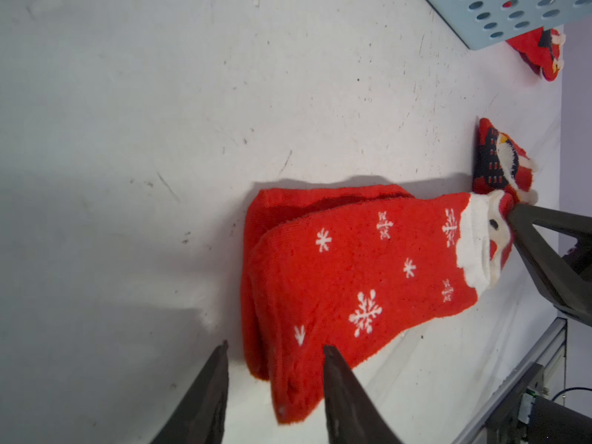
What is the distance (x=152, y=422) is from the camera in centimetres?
8.9

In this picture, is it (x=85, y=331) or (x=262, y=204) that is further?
(x=262, y=204)

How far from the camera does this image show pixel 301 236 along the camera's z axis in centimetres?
10.7

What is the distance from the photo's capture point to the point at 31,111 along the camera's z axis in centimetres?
6.7

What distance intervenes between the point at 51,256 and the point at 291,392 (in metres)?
0.092

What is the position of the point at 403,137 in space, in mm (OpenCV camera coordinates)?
(74, -55, 180)

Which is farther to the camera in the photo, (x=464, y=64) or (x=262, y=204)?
(x=464, y=64)

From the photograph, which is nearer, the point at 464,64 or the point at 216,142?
the point at 216,142

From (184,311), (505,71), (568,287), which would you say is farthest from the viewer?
(505,71)

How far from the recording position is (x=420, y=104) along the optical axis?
193 millimetres

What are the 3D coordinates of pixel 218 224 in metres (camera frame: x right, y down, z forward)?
(-0.032, 0.001, 0.102)

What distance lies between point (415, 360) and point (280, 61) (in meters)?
0.214

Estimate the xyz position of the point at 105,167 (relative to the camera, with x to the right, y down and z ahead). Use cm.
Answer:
(-6.3, -1.7, 7.8)

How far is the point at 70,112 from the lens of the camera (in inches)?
2.83

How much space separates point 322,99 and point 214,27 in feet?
0.198

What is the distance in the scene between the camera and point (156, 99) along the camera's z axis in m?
0.086

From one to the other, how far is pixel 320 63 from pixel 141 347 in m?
0.146

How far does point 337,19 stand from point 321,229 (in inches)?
4.38

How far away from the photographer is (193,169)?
0.311ft

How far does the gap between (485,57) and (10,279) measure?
1.250 ft

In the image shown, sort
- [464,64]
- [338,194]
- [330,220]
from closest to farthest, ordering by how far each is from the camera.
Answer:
[330,220], [338,194], [464,64]

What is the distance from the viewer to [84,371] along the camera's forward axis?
3.01 inches

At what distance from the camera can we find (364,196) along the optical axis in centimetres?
14.9
